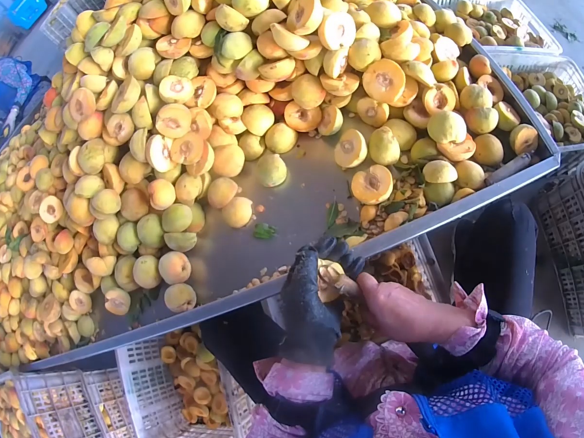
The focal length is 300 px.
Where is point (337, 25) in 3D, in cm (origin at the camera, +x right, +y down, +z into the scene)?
(5.9, -28.7, 36.8)

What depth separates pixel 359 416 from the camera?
0.844 ft

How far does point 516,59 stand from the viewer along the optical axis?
62.5cm

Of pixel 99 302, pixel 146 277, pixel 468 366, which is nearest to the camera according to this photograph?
pixel 468 366

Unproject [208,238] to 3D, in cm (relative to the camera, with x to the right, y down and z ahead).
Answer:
(-16.1, 3.6, 55.6)

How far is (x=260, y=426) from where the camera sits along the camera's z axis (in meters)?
0.299

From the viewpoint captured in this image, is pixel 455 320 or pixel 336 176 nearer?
pixel 455 320

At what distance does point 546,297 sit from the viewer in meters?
0.686

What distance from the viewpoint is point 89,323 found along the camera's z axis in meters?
0.550

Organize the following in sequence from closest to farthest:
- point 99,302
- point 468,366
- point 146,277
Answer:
point 468,366, point 146,277, point 99,302

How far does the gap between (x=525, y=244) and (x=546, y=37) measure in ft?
3.052

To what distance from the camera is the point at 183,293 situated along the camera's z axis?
46.3 cm

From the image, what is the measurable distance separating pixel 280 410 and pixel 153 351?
679 mm

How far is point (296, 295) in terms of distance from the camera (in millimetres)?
326

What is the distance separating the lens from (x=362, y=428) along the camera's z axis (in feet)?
0.741

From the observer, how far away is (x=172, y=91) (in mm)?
433

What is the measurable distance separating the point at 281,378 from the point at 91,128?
21.30 inches

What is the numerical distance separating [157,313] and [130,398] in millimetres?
381

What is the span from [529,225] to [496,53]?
2.072ft

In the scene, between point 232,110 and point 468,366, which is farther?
point 232,110

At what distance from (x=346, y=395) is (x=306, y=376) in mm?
78

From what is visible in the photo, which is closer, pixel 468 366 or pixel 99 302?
pixel 468 366

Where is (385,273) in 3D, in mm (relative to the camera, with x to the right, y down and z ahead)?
(200, 118, 613)
